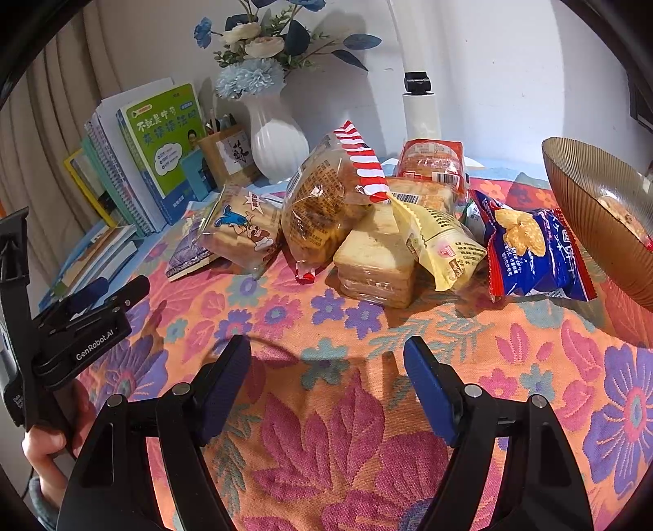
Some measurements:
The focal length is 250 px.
nearest to cam (the spot at pixel <366, 177>|the spot at pixel <136, 129>): the spot at pixel <366, 177>
real distance the spot at pixel <136, 129> to the spot at pixel <181, 121>: 11.2 cm
nearer of the spot at pixel <288, 150> and the spot at pixel <230, 170>: the spot at pixel <288, 150>
nearest to cam (the spot at pixel <181, 121>|the spot at pixel <525, 352>): the spot at pixel <525, 352>
the spot at pixel <232, 146> distance from viewpoint: 39.2 cm
